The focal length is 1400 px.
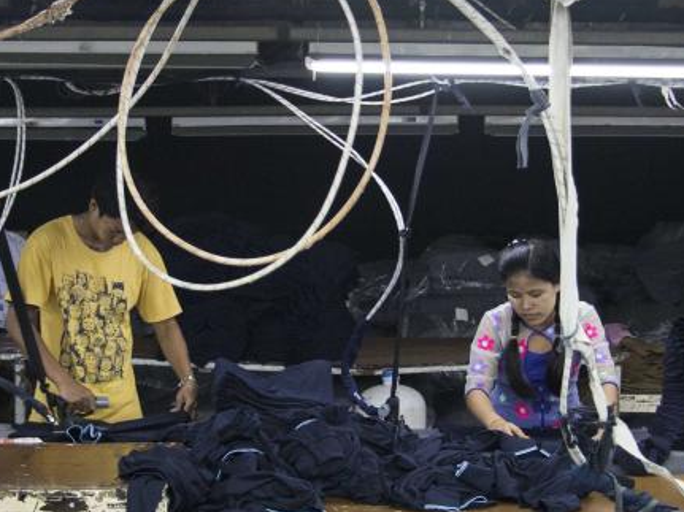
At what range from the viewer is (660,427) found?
512cm

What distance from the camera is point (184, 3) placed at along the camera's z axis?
6235mm

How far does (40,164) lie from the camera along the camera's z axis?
885cm

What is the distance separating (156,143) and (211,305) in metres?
1.30

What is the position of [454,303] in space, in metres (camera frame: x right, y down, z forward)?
(0.66, 0.28, 8.22)

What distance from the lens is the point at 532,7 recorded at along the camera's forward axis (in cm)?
654

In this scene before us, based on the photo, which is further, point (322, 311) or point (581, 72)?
point (322, 311)

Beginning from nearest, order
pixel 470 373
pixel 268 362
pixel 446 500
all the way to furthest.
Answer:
pixel 446 500, pixel 470 373, pixel 268 362

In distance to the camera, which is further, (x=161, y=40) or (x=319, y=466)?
(x=161, y=40)

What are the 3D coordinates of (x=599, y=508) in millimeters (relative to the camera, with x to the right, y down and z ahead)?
(751, 737, 4080)

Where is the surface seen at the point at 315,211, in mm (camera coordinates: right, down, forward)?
(-167, -272, 8652)

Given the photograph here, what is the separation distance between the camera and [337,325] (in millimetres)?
7816

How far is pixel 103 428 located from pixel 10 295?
23.6 inches

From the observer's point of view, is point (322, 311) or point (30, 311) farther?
point (322, 311)

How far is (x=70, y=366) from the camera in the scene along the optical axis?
5.38 meters

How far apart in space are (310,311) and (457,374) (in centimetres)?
90

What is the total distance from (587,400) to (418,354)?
7.74 ft

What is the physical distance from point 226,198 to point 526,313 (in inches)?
163

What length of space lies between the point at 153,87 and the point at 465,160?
2.15 m

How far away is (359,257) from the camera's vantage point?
8.69m

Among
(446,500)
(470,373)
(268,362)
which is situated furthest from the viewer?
(268,362)

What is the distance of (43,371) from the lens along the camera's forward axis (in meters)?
5.19

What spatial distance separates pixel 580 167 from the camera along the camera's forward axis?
341 inches
